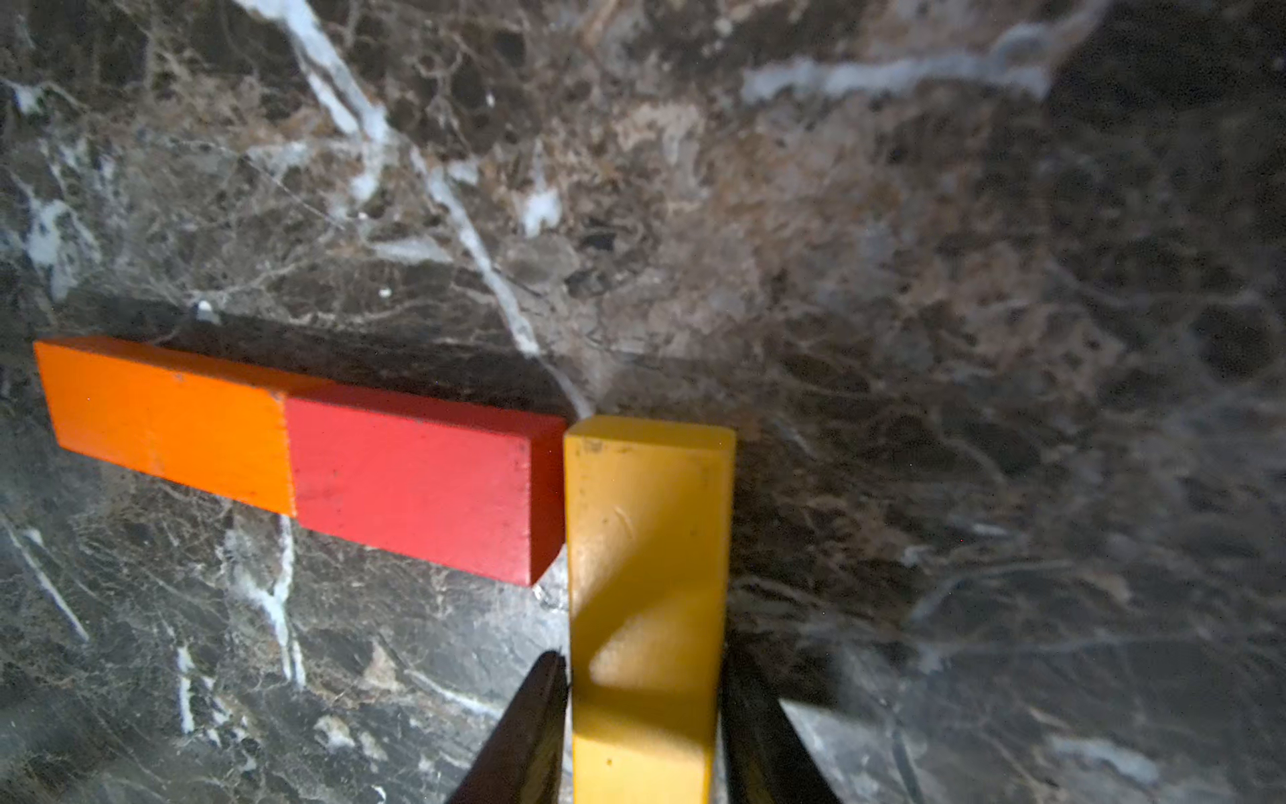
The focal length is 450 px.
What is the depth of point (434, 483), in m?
0.090
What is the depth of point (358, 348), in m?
0.107
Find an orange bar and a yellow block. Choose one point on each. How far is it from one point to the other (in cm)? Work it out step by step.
Orange bar: pixel (171, 414), depth ≈ 10.9 cm
Yellow block: pixel (650, 473), depth ≈ 7.5 cm
Gap across the image ≈ 11.6 cm
Depth gap = 10.9 − 7.5 = 3.4 cm
Total distance = √(gap across the image² + depth gap²) = √(11.6² + 3.4²) = 12.1 cm
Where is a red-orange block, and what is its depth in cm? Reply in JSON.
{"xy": [426, 478], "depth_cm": 9.1}
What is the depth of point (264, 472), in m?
0.105
